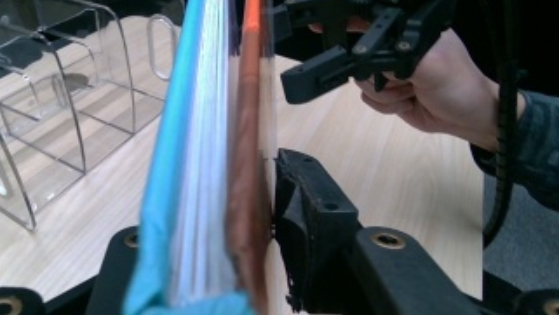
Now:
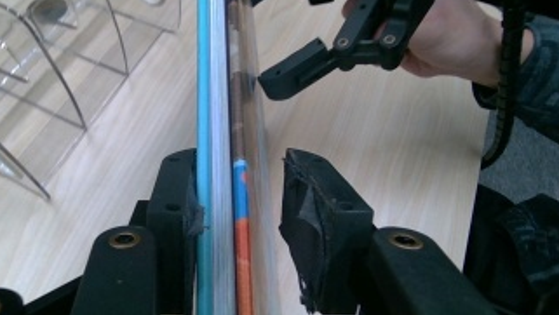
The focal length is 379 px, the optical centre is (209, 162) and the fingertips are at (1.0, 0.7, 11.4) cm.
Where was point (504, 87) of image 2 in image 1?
[503, 143]
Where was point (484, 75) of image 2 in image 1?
[484, 132]
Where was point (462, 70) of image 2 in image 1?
[463, 124]
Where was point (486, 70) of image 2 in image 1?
[486, 126]
